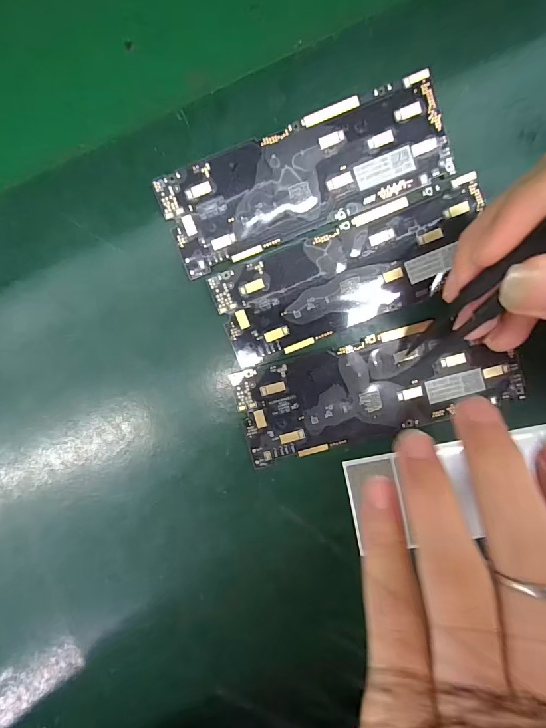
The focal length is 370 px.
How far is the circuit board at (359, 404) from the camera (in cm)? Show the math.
Edges: (242, 422), (513, 353)
Actual span ≈ 12.6 cm
Apparent span = √((513 - 242)² + (422 - 353)²) = 280 px
Distance from the camera = focal length × actual span / apparent span = 370 × 12.6 / 280 = 16.6 cm
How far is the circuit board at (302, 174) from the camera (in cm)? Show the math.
Edges: (172, 230), (441, 121)
Actual span ≈ 12.6 cm
Apparent span = √((441 - 172)² + (230 - 121)²) = 290 px
Distance from the camera = focal length × actual span / apparent span = 370 × 12.6 / 290 = 16.1 cm
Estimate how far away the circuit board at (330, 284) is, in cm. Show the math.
Edges: (216, 307), (484, 203)
Actual span ≈ 12.7 cm
Apparent span = √((484 - 216)² + (307 - 203)²) = 287 px
Distance from the camera = focal length × actual span / apparent span = 370 × 12.7 / 287 = 16.4 cm
